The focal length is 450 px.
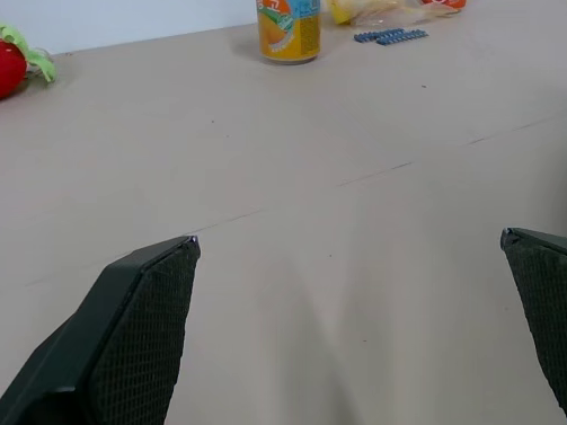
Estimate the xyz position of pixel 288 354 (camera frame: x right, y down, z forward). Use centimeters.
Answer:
(0.2, 5.7, 17.8)

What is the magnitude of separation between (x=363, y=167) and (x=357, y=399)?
6.44 inches

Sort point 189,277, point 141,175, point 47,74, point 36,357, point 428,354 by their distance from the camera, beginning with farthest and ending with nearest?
point 47,74 > point 141,175 > point 428,354 > point 189,277 > point 36,357

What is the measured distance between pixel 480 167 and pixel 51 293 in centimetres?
25.5

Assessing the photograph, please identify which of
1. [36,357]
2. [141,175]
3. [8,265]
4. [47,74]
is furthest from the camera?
[47,74]

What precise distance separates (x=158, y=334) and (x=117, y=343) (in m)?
0.013

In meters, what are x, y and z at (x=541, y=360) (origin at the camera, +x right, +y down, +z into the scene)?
(0.051, 0.029, 0.083)

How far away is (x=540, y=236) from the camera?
0.089m

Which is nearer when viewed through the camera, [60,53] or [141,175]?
[141,175]

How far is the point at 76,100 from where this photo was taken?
16.38 inches

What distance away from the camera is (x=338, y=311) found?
0.193 m

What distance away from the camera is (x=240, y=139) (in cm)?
33.2

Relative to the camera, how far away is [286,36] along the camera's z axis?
0.438 meters

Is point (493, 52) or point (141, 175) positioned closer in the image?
point (141, 175)

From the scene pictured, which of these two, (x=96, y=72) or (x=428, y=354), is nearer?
(x=428, y=354)

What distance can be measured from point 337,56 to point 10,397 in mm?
466

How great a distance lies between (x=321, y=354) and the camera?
0.579ft

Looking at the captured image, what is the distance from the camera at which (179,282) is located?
91mm

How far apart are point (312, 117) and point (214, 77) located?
140mm

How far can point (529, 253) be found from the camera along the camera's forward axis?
8.8 centimetres

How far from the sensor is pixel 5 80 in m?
0.410

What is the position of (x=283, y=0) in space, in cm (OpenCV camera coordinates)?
(0.1, -19.9, 42.1)

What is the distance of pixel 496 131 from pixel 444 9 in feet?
1.101
